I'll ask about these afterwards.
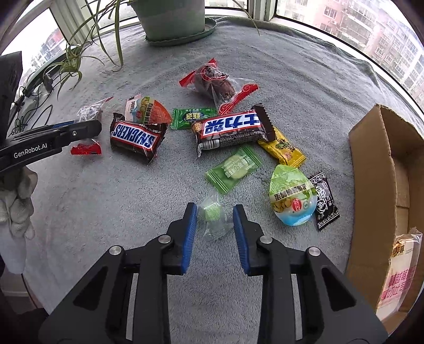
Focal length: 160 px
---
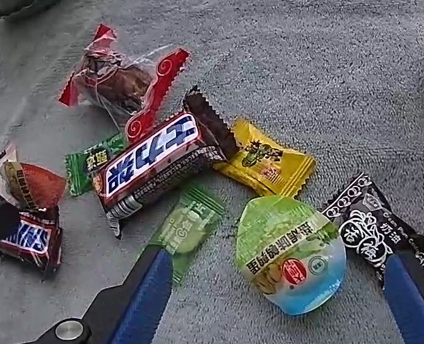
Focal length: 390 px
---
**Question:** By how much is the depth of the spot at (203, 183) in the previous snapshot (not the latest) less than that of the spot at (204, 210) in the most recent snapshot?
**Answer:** 1.5 inches

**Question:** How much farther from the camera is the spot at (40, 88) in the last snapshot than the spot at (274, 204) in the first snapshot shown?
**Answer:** 5.9 inches

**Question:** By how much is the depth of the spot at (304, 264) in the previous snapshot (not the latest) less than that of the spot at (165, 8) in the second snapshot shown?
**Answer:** 7.3 inches

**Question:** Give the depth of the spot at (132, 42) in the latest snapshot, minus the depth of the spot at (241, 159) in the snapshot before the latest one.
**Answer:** 4.1 inches

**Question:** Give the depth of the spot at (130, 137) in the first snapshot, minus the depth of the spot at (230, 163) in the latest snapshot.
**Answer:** -1.5 inches

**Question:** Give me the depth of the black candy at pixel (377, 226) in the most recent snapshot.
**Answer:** 5.5 inches

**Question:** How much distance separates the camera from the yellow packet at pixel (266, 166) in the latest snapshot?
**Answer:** 6.6 inches

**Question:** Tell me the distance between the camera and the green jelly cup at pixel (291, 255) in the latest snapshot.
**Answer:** 5.5 inches

